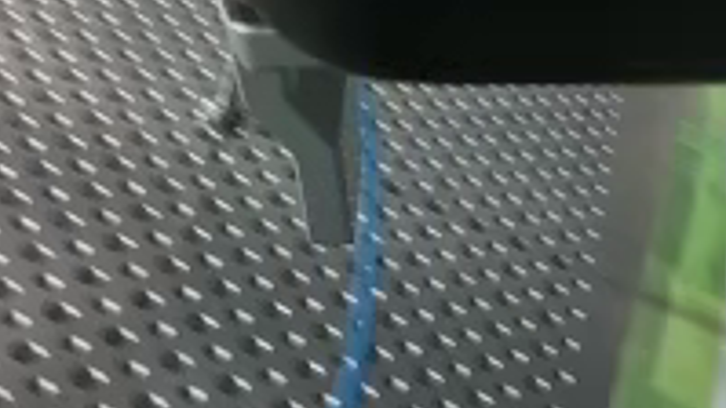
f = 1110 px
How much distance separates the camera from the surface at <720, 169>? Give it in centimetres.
58.9
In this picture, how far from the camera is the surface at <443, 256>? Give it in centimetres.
45.8
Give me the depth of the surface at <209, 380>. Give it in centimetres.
36.6
